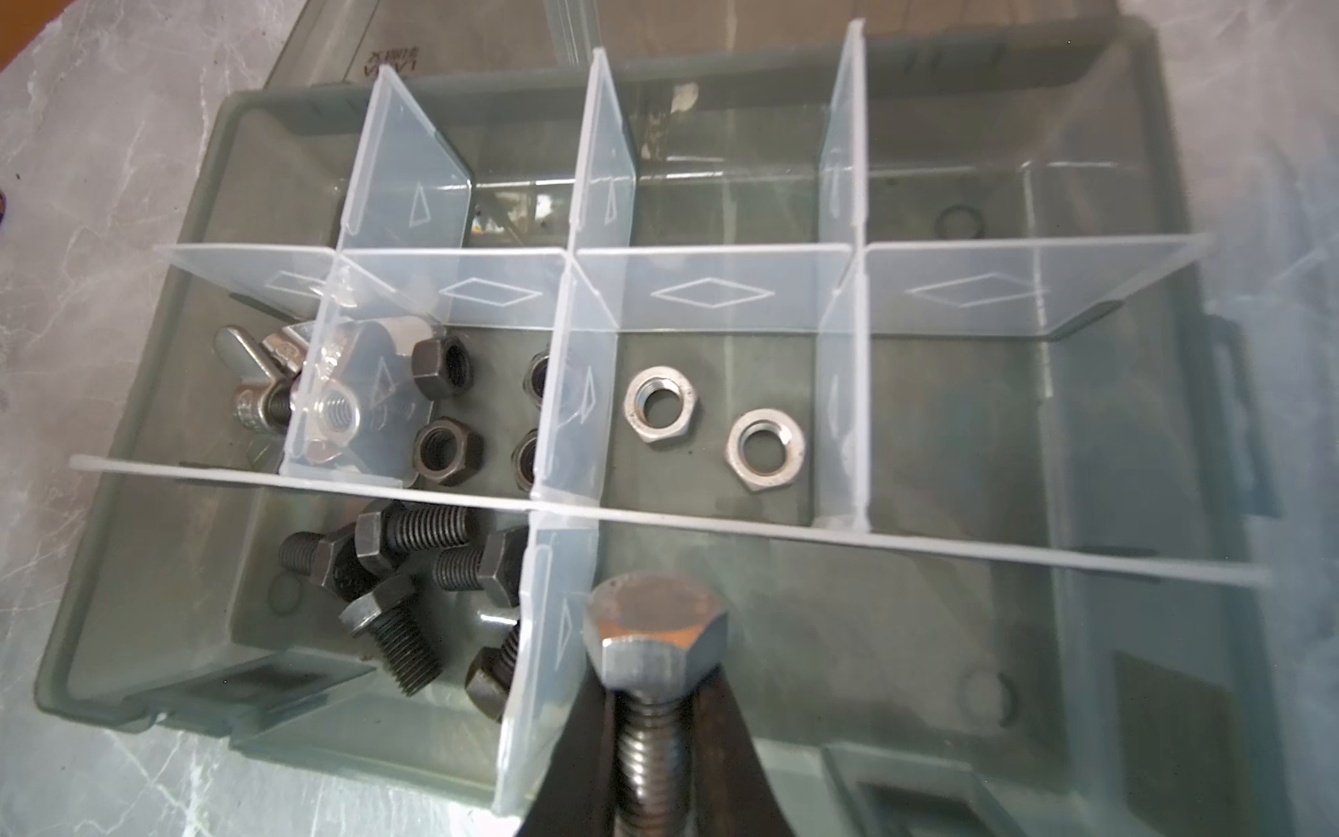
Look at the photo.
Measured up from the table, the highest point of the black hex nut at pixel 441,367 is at two centimetres.
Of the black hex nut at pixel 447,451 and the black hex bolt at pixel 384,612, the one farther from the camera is the black hex nut.
